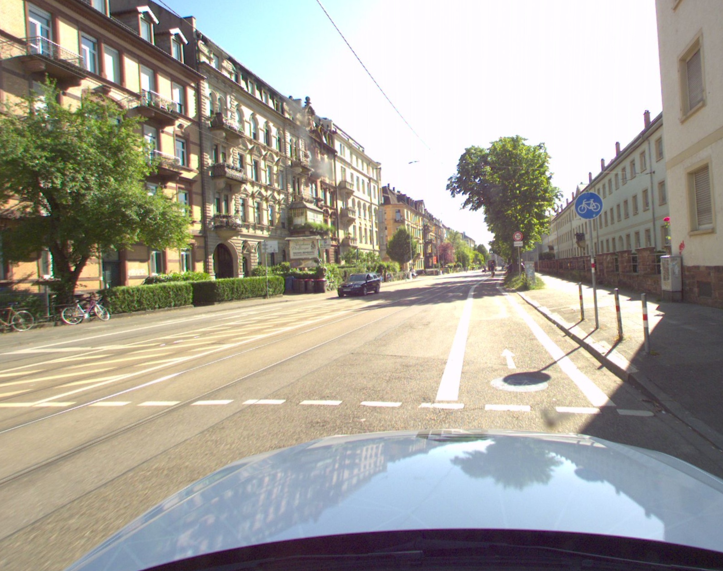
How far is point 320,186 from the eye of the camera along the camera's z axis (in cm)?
5271

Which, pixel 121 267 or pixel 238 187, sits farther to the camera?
pixel 238 187

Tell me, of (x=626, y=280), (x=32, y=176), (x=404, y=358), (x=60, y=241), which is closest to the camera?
(x=404, y=358)

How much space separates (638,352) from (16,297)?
20636 millimetres

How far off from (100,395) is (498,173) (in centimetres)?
2712

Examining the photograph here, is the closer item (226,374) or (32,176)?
(226,374)

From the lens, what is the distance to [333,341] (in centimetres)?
1028

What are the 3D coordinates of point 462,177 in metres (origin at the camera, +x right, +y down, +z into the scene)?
(9.22, -9.55, 37.75)

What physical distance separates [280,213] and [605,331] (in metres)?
38.6

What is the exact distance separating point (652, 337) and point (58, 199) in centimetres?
2019

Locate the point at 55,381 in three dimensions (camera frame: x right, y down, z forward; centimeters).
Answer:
(-493, 155, 858)

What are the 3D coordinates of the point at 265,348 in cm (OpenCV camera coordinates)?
(-192, 131, 1008)

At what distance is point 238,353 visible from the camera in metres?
9.76

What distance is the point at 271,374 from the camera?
7352mm

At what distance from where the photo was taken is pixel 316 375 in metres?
6.93

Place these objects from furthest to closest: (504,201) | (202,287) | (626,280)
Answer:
(504,201) > (202,287) > (626,280)

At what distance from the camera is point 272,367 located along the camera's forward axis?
8057 millimetres

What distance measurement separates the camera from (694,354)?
18.3ft

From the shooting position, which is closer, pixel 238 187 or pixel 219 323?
pixel 219 323

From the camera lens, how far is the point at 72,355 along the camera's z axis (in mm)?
11358

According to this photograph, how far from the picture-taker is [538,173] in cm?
2873

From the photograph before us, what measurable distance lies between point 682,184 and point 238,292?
23.5 m

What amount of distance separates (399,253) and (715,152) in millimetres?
69482
